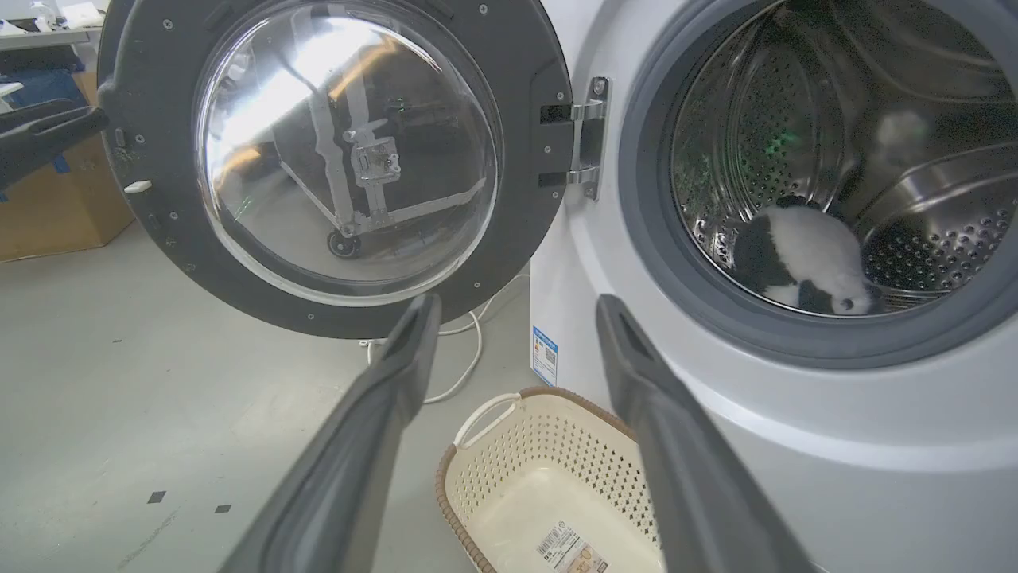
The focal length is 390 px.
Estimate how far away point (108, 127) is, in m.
0.33
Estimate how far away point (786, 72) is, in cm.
58.4
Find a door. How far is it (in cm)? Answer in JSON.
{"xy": [525, 103], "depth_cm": 40.7}
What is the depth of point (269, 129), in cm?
34.7
